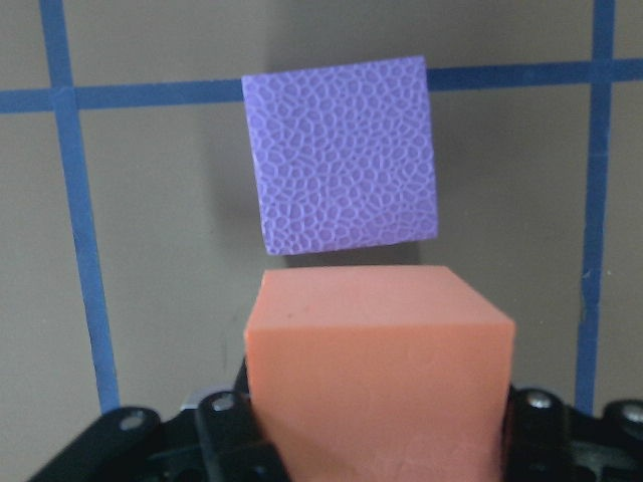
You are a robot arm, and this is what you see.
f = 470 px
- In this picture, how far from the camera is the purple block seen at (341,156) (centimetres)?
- approx. 15.3 cm
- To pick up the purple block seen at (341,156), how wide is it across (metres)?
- approx. 0.058 m
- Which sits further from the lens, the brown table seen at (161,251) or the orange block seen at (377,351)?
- the brown table
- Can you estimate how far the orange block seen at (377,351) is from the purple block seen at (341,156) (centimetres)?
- approx. 6.8 cm
